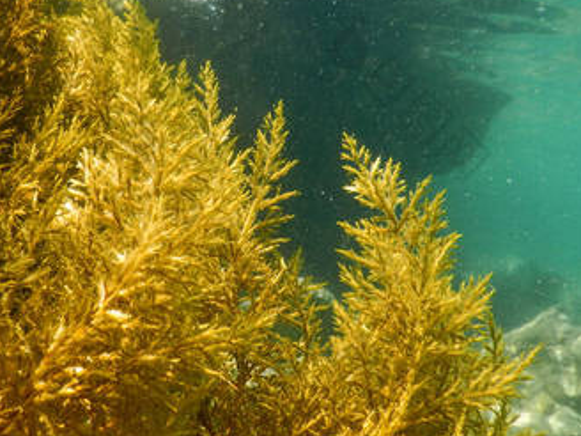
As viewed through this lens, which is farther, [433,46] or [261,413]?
[433,46]

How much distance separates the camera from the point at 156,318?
161 centimetres

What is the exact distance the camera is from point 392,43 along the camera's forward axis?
21.9 m

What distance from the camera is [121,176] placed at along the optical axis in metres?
1.81

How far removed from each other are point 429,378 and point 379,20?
20.1m

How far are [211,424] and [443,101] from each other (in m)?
20.8

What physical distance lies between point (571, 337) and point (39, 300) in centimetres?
1864

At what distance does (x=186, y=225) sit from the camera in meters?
1.63

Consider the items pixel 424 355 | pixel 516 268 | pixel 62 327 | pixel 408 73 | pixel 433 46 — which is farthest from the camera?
pixel 516 268

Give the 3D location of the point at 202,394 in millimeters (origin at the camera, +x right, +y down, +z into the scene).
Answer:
(-282, 565, 1612)

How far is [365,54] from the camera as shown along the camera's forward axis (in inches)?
741

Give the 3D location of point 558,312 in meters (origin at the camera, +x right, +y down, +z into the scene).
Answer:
(10.24, 3.70, 20.95)

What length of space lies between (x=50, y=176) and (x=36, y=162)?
3.4 inches

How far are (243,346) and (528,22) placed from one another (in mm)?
26086

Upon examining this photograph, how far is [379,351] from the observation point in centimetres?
241

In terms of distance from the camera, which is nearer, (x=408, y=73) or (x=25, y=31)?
(x=25, y=31)

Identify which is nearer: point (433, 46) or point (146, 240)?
point (146, 240)

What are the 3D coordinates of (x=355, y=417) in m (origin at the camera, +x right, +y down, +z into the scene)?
(0.27, 0.86, 2.23)

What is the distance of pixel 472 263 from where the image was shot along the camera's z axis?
3161 centimetres

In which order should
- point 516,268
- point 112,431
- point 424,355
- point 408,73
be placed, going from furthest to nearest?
1. point 516,268
2. point 408,73
3. point 424,355
4. point 112,431

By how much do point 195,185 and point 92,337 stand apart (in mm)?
885

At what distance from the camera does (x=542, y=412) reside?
1311 cm

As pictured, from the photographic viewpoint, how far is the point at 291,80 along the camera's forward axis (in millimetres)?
16229
